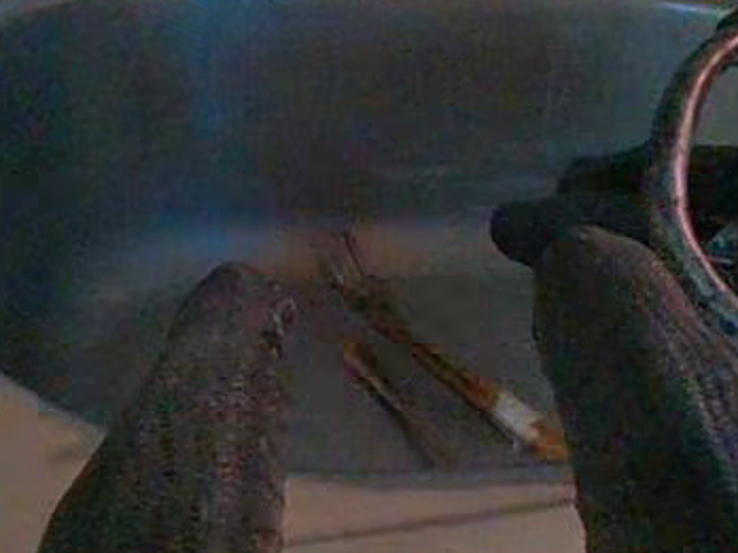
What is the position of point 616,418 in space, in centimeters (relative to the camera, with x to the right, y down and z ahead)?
(2.2, 1.3, 7.9)

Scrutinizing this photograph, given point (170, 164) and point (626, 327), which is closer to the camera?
point (626, 327)

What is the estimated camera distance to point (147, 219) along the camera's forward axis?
1.609ft

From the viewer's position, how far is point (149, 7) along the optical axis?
443mm

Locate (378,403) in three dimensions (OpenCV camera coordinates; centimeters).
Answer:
(0.5, 7.1, 48.0)

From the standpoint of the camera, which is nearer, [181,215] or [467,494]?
[467,494]

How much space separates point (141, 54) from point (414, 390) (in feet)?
0.781

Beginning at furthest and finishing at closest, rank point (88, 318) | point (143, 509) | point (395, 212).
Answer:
point (395, 212)
point (88, 318)
point (143, 509)

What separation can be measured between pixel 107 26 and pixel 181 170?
0.094m

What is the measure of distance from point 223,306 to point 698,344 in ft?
0.154

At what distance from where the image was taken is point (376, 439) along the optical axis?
459mm

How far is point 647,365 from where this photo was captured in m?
0.076

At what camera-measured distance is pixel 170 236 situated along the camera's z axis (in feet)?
1.651

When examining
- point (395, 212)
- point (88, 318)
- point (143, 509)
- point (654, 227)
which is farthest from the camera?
point (395, 212)

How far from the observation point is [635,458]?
7.4 cm

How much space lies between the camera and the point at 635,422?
7.6cm

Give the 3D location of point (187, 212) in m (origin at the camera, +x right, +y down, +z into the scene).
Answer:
(-0.108, -0.038, 0.508)

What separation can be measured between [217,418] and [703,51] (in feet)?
0.411

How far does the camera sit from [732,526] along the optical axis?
6.2 centimetres

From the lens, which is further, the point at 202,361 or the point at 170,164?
the point at 170,164

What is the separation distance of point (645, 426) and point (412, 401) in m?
0.415

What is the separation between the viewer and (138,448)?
0.227ft

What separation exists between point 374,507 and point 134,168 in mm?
354
